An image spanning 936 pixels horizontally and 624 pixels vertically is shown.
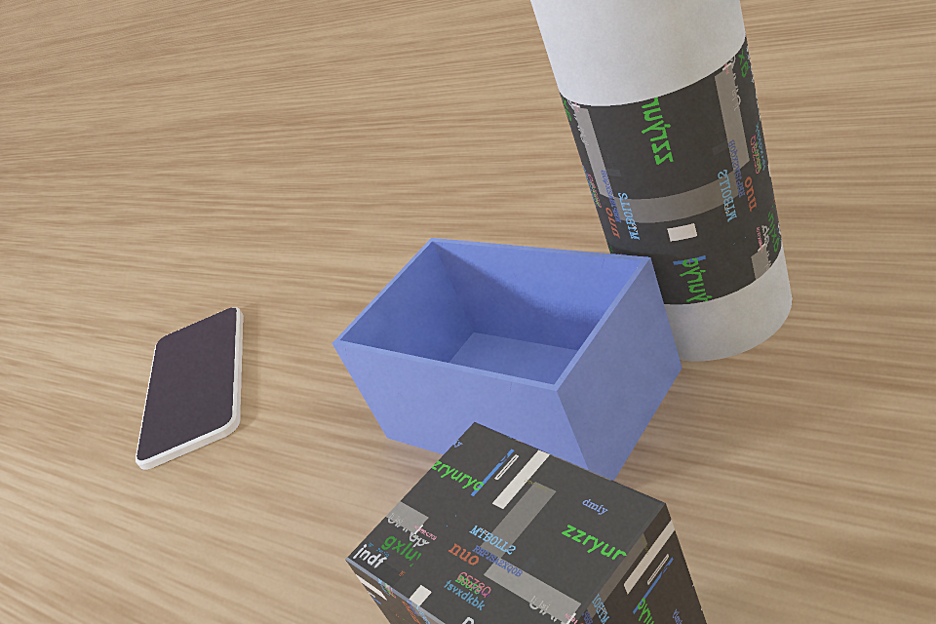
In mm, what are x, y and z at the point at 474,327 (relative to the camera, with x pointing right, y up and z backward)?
(4, -9, -548)

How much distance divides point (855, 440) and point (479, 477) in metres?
0.206

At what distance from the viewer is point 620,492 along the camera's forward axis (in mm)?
253

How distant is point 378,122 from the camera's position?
893 mm

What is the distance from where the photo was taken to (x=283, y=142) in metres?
0.945

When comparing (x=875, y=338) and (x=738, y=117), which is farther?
(x=875, y=338)

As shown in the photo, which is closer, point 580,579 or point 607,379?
point 580,579

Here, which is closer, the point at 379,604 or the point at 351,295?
the point at 379,604

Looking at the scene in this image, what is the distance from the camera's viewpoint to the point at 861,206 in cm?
51.9

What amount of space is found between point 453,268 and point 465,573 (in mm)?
286

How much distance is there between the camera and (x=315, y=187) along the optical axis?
0.822m

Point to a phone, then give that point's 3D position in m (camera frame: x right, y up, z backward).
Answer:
[192,389], at (-0.191, -0.054, -0.607)

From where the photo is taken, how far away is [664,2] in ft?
1.155

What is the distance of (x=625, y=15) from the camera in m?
0.355

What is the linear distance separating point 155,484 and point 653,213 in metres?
0.352

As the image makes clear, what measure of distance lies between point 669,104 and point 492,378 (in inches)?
5.63

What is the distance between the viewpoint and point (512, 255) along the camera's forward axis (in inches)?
18.87

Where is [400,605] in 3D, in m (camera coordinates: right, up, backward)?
(-0.020, -0.088, -0.261)
